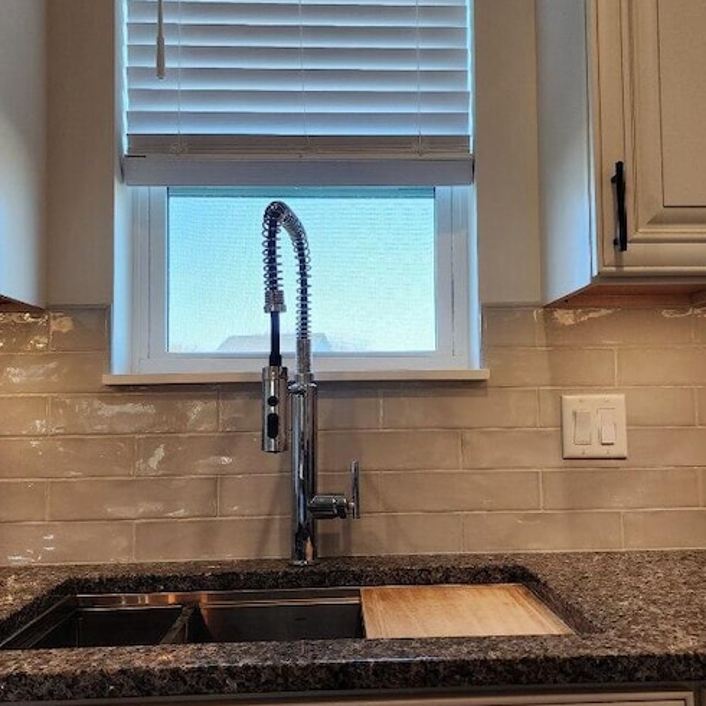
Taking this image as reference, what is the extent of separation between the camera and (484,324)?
1433mm

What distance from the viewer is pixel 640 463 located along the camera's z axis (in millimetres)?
1403

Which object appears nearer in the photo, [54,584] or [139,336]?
[54,584]

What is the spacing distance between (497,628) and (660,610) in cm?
22

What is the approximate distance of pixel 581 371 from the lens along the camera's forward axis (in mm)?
1416

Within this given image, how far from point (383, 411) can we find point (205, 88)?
73cm

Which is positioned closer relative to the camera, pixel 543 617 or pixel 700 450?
pixel 543 617

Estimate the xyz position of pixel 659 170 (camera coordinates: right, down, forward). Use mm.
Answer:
(462, -275, 1137)

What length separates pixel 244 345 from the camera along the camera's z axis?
1.55m

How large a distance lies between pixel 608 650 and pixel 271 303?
0.74m

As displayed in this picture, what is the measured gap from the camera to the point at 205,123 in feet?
4.97

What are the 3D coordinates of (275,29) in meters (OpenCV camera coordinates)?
(-0.15, -0.65, 1.53)

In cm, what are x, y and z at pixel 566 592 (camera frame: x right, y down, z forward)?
(31, 35, 110)

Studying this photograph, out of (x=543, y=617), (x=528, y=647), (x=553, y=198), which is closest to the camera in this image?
(x=528, y=647)

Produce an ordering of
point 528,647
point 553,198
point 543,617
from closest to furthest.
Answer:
1. point 528,647
2. point 543,617
3. point 553,198

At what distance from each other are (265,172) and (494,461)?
0.71m

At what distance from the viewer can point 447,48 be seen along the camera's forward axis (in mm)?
1536

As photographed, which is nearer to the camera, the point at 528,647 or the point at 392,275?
the point at 528,647

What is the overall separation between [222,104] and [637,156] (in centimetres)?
81

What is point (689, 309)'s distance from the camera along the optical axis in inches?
55.7

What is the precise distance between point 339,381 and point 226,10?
777 mm

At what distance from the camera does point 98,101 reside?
1456 mm

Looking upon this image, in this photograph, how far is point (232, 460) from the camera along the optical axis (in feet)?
4.59
